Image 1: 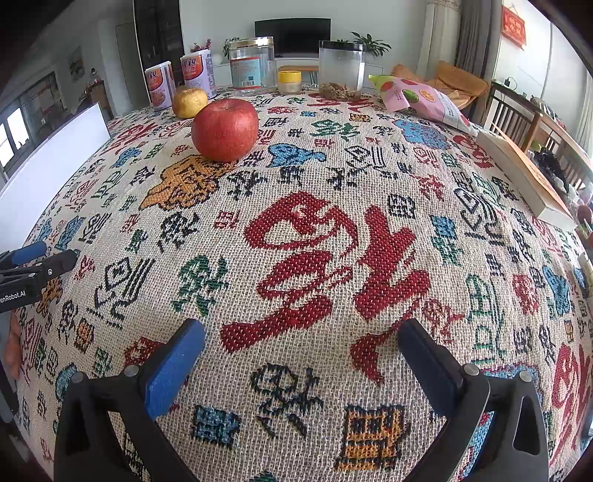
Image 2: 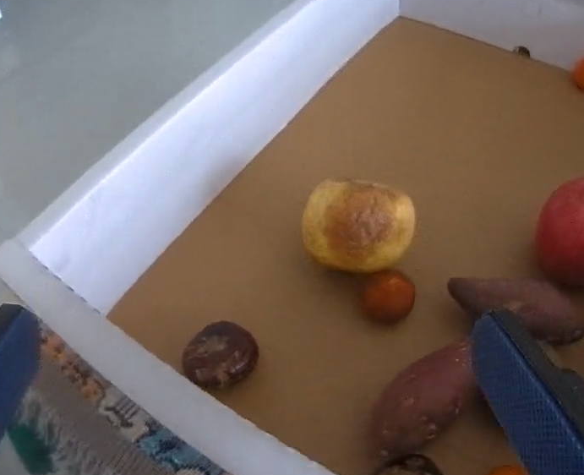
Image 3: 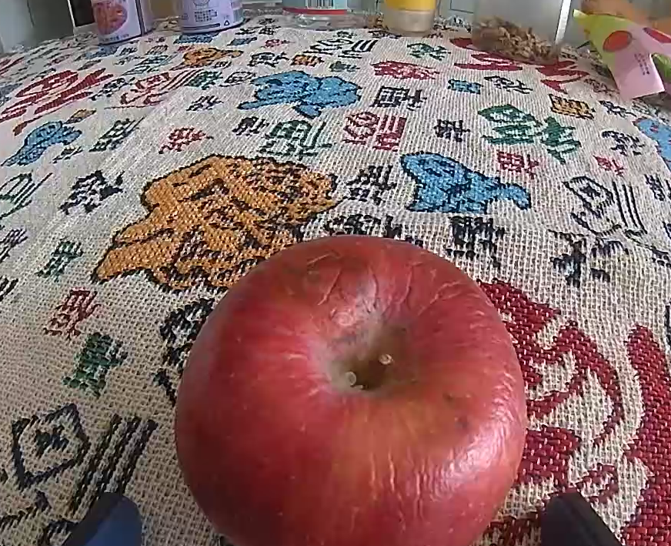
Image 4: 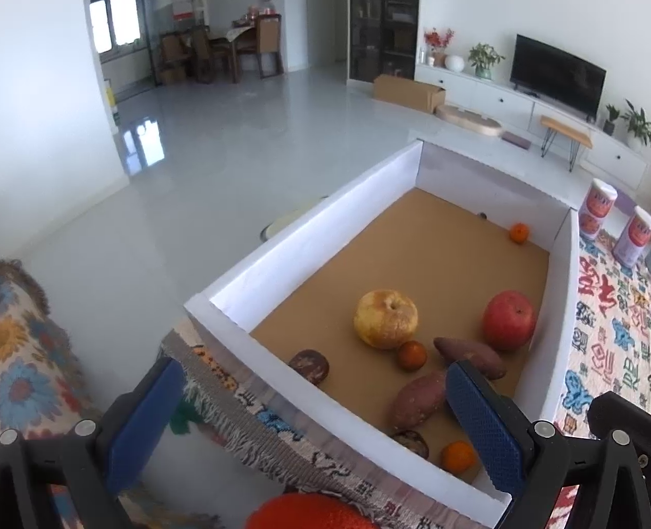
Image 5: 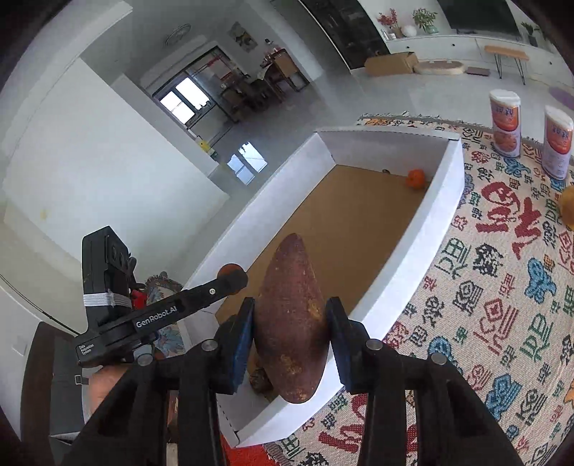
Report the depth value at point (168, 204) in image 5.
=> Estimated at 67 in.
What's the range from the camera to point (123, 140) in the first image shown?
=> Roughly 11 in from the viewpoint.
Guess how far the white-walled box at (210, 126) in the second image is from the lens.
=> The white-walled box at (210, 126) in the second image sits about 13 in away.
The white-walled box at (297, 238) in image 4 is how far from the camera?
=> 13 in, roughly.
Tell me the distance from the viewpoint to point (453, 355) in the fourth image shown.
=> That's 12 in.
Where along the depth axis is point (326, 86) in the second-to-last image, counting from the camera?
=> Around 118 in.
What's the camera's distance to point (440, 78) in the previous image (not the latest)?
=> The depth is 95 in.
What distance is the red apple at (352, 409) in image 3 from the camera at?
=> It's about 3 in away.
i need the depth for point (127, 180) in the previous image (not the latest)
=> Roughly 63 in from the viewpoint.
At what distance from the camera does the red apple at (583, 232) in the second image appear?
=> About 11 in from the camera.
